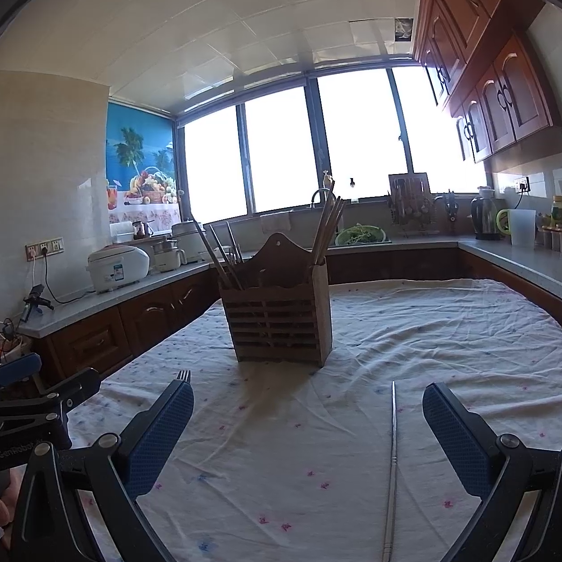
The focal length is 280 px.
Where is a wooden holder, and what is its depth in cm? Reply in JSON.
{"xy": [279, 319], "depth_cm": 37.5}
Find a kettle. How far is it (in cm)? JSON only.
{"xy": [483, 210], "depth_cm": 116.4}
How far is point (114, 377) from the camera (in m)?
0.385
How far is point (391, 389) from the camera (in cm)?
29.8
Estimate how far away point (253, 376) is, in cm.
36.8
